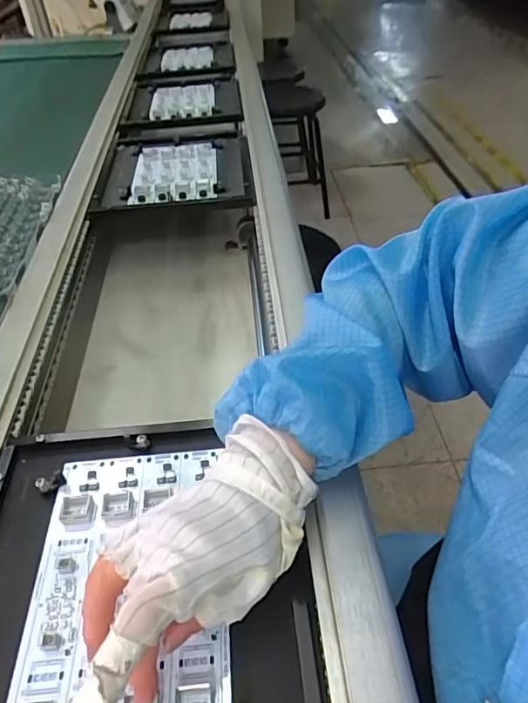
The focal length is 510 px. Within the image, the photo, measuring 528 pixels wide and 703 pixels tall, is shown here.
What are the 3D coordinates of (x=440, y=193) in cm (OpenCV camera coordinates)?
(86.5, -77.5, 250.2)

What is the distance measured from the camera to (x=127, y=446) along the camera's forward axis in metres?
0.42

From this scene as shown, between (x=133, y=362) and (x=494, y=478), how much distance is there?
0.48 m

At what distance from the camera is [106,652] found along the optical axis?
239 mm

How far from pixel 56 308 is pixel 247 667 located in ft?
1.36

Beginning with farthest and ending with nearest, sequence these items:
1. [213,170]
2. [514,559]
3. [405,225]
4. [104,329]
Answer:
[405,225], [213,170], [104,329], [514,559]

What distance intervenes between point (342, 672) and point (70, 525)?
210 millimetres

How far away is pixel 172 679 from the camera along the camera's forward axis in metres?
0.30

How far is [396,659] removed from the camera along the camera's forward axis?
11.71 inches

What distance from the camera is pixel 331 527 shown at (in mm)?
348

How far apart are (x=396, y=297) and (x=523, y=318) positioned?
0.293ft

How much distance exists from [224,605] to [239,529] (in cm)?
4.3

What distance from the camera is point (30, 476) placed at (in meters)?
0.40

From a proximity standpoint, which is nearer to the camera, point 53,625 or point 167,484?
point 53,625

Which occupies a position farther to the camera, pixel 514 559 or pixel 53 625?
pixel 53 625

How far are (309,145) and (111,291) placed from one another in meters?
1.97

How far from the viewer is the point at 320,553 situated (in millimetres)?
340

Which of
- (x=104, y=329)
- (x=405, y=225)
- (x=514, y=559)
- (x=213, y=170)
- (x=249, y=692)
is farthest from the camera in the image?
(x=405, y=225)

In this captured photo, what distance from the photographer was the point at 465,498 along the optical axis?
0.33 meters

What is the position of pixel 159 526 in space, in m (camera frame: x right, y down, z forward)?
(-0.058, 0.098, 0.285)

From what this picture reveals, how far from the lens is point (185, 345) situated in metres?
0.69

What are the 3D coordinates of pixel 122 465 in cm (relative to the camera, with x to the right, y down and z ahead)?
(-11.4, 9.1, 41.1)

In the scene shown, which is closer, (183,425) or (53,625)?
(53,625)
